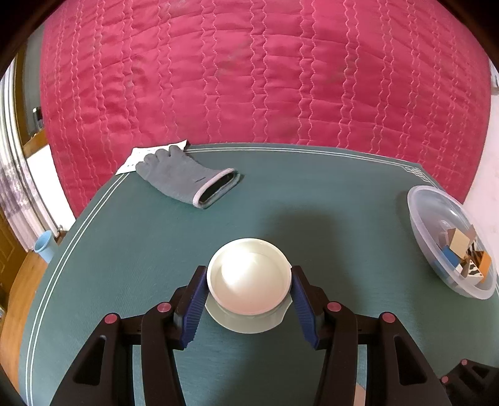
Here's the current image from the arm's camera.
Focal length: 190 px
Prompt: Ranking the objects by how close they appear to the image's bottom edge, closest first, does the grey glove near 187,178 rank above the white round cup near 248,275?
[a] no [b] yes
Response: [a]

Prompt: For an observer way out past the white round cup near 248,275 and the grey glove near 187,178, facing the camera, which would be the foreground object, the white round cup near 248,275 or the grey glove near 187,178?
[a] the white round cup [b] the grey glove
Response: [b]

Prompt: With focus locked on the white round cup near 248,275, does the grey glove near 187,178 sit in front of the focus or behind the focus?
[a] in front of the focus [b] behind the focus
Response: [b]

